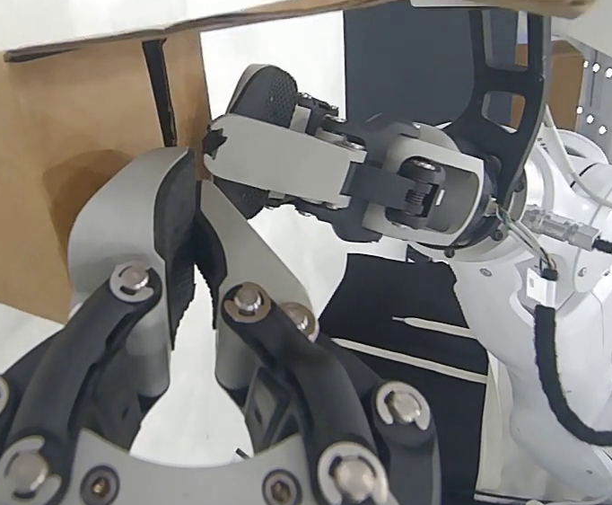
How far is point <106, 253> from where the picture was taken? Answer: 9.5 cm.
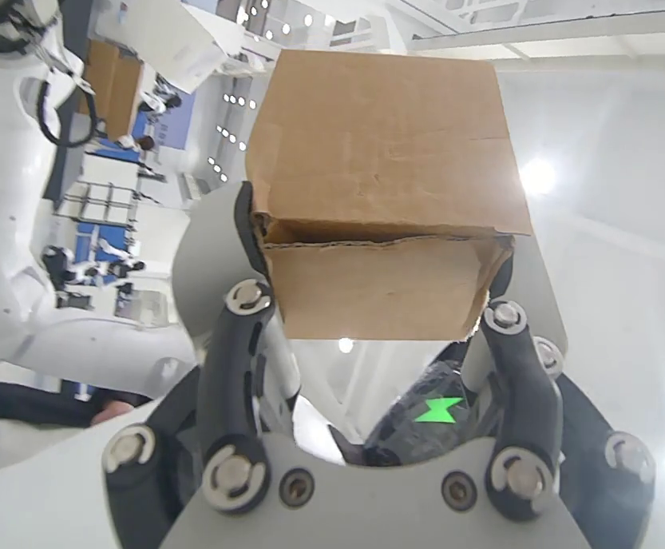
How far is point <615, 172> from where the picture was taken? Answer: 528.7 cm.
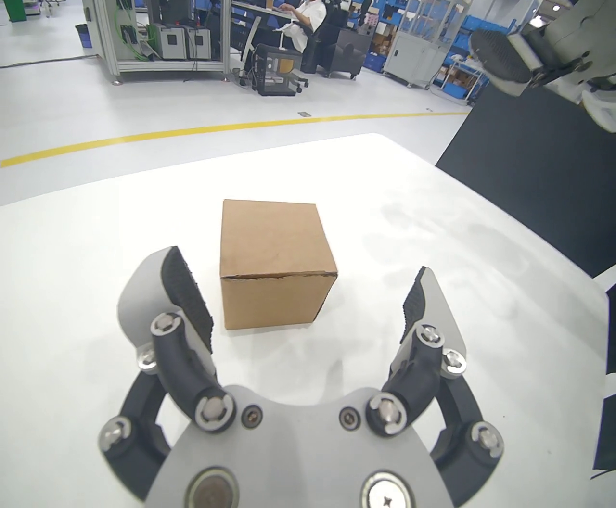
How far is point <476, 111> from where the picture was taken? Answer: 84.1 cm.
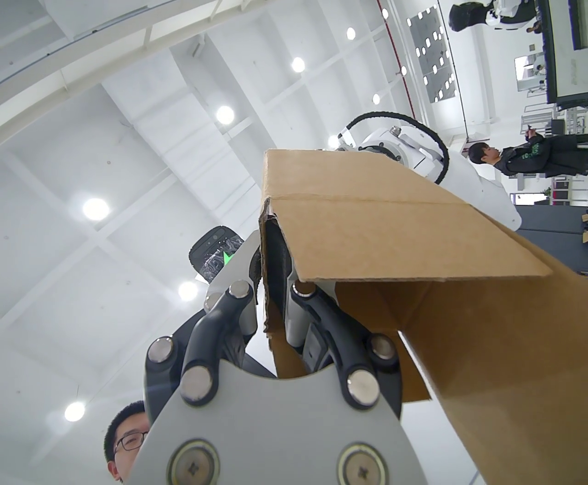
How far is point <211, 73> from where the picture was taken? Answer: 449.4 cm.
